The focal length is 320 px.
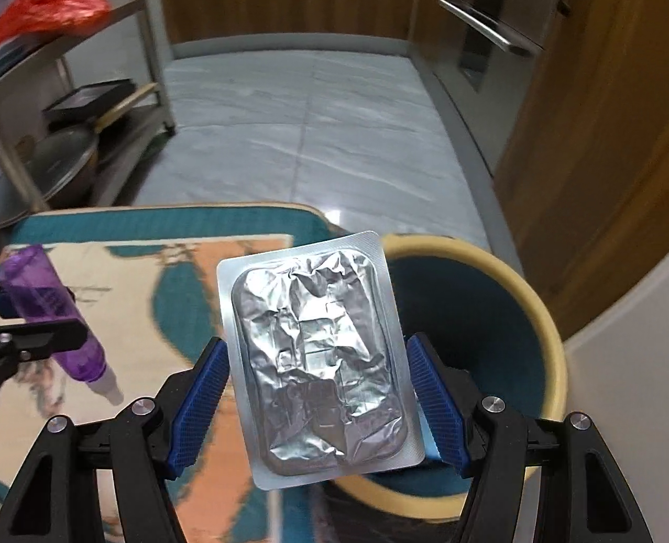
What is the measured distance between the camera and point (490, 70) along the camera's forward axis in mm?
567

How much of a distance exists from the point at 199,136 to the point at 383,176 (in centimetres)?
55.4

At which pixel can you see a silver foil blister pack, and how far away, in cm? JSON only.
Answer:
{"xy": [317, 355], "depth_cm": 11.1}

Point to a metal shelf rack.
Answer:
(58,45)

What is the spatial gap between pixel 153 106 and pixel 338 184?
0.609 metres

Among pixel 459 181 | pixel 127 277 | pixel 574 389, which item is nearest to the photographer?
pixel 574 389

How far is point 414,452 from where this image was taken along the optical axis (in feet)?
0.350

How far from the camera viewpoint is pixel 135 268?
316 mm

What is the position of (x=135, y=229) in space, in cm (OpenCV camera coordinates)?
(-24.7, -5.1, 34.4)

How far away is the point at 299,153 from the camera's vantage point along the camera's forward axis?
0.804 metres

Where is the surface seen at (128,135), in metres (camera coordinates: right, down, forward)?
(-0.540, -0.357, 0.667)

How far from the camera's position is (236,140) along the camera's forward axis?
835 mm

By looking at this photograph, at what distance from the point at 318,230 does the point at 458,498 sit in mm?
305

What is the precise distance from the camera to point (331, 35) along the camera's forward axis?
1222mm

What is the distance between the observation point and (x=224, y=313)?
11.9cm

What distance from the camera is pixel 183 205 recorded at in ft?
1.205

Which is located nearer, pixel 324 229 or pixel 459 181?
pixel 324 229

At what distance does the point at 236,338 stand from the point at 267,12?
159.2 centimetres

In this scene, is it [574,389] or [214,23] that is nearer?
[574,389]
